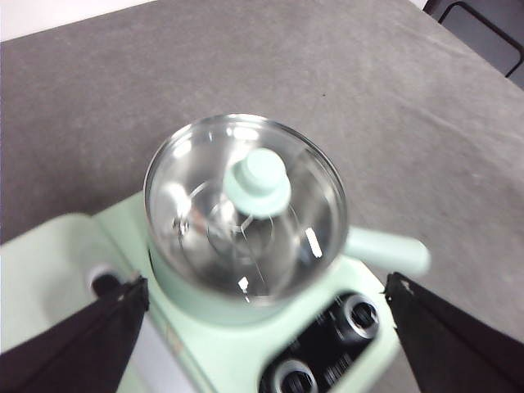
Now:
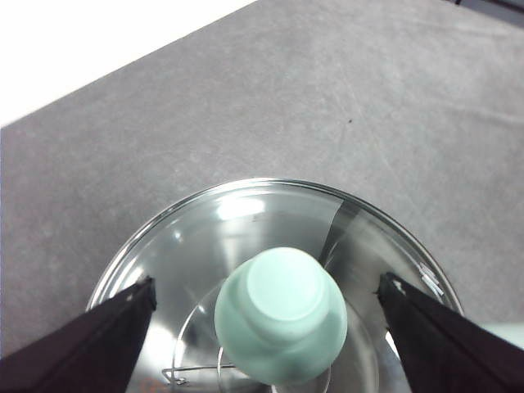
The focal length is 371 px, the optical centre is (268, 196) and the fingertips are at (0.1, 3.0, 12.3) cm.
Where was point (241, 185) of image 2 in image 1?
[246, 118]
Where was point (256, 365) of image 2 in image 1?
[241, 203]
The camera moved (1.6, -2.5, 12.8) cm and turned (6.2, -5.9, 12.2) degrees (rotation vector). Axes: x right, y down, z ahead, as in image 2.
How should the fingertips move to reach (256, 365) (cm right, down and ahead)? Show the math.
Match in image 1: (241, 203)
Lens distortion: small
Without the rotation = (241, 203) rotated by (-6.2, 5.9, -12.2) degrees = (285, 245)
Parallax in y = 245 − 365 = -120 px
Pixels from centre = 245 − 196 = 49 px
Depth = (focal length × move down − pixels from centre × move ahead) / parallax = (371 × (-2.5) − 49 × 12.8) / (-120) = (-927.5 − 627.2) / (-120) = -1554.7 / (-120) = 13.0 cm
Right of the camera = (x − centre x) × depth / focal length = (256 − 268) × 13.0 / 371 = -0.4 cm
Down from the camera = (y − centre y) × depth / focal length = (365 − 196) × 13.0 / 371 = 5.9 cm
From the fingertips = (right, down, depth) − fingertips = (-0.4, 5.9, 13.0) − (0.1, 3.0, 12.3) = (-0.5, 2.9, 0.7) cm
Between the fingers? no
